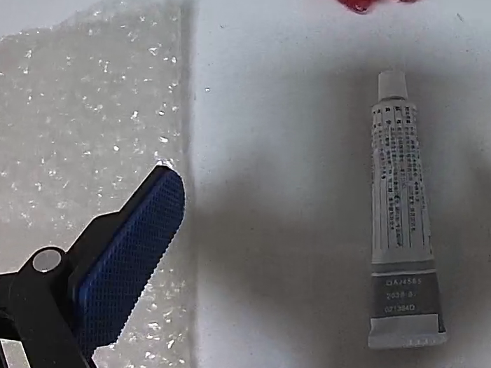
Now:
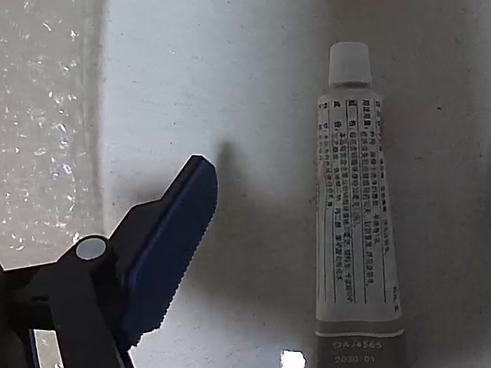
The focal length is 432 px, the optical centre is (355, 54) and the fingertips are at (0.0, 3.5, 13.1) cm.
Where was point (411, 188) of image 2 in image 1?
[437, 169]
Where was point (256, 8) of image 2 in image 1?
[319, 48]
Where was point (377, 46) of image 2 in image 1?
[408, 75]
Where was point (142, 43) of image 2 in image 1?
[227, 71]
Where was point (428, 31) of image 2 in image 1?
[443, 65]
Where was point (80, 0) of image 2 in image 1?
[176, 35]
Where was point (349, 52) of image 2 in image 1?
[393, 77]
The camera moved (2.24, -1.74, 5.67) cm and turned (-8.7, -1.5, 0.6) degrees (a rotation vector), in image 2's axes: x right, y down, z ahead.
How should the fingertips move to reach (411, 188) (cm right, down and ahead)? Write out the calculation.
Same point in image 1: (437, 169)
Lens distortion: small
Without the rotation = (437, 169) rotated by (8.7, 1.5, -0.6) degrees = (447, 101)
Parallax in y = 101 - 188 = -87 px
Pixels from centre = 101 - 54 = 47 px
Depth = (focal length × move down - pixels from centre × move ahead) / parallax = (432 × (-1.74) - 47 × 5.67) / (-87) = (-751.68 - 266.49) / (-87) = -1018.17 / (-87) = 11.7 cm
Right of the camera ≈ 1.6 cm
Down from the camera ≈ 3.8 cm
Offset = (right, down, depth) - fingertips = (1.6, 3.8, 11.7) - (0.0, 3.5, 13.1) = (1.6, 0.3, -1.4) cm
Would the fingertips close on that exact spot? yes
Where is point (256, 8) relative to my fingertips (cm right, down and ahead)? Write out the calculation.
Same point in image 1: (319, 48)
Lens distortion: small
Without the rotation = (319, 48) rotated by (8.7, 1.5, -0.6) degrees = (330, -18)
Parallax in x = 330 - 256 = 74 px
Pixels from centre = 330 - 355 = -25 px
Depth = (focal length × move right - pixels from centre × move ahead) / parallax = (432 × 2.24 - (-25) × 5.67) / 74 = (967.68 - (-141.75)) / 74 = 1109.43 / 74 = 15.0 cm
Right of the camera = (x - centre x) × depth / focal length = (256 - 355) × 15.0 / 432 = -3.4 cm
Down from the camera = (y - centre y) × depth / focal length = (8 - 54) × 15.0 / 432 = -1.6 cm
Offset = (right, down, depth) - fingertips = (-3.4, -1.6, 15.0) - (0.0, 3.5, 13.1) = (-3.4, -5.1, 1.9) cm
Would the fingertips close on that exact spot? no
